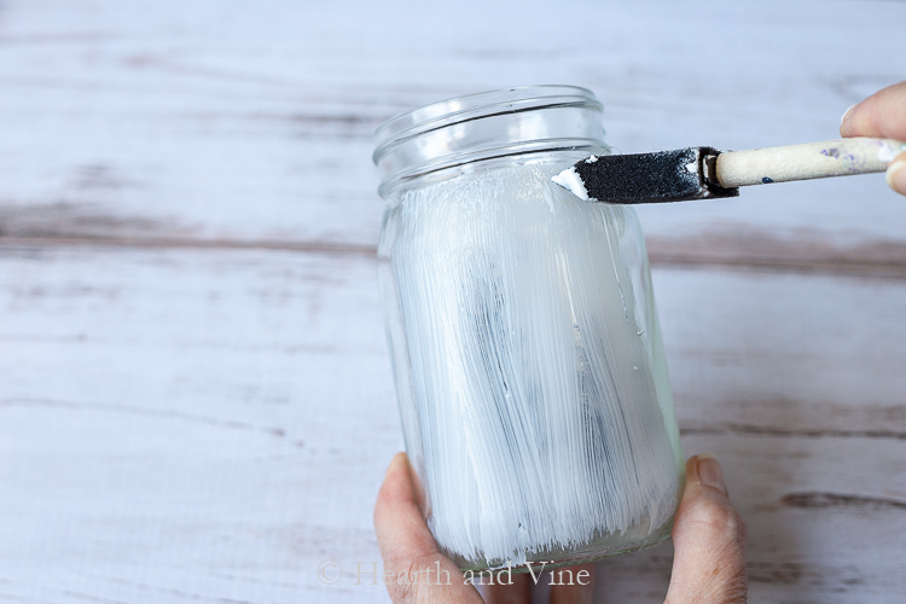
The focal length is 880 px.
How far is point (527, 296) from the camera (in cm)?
24.5
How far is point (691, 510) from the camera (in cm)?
27.1
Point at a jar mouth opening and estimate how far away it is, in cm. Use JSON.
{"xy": [486, 128], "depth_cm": 25.6}
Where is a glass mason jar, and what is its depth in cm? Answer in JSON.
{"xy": [523, 336], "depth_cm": 24.5}
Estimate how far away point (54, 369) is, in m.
0.348
